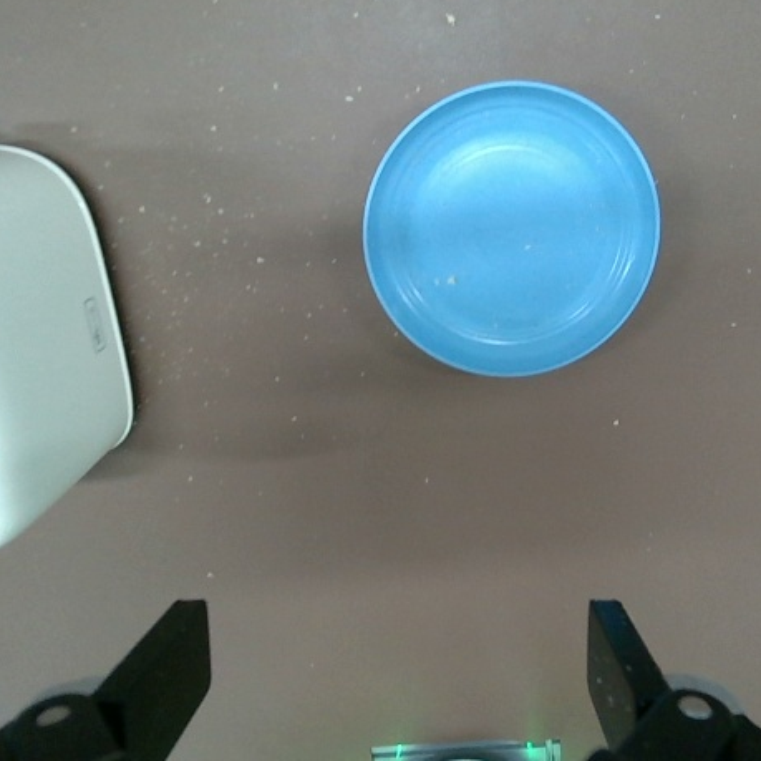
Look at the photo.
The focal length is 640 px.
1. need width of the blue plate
0.198 metres
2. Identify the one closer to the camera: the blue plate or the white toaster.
the white toaster
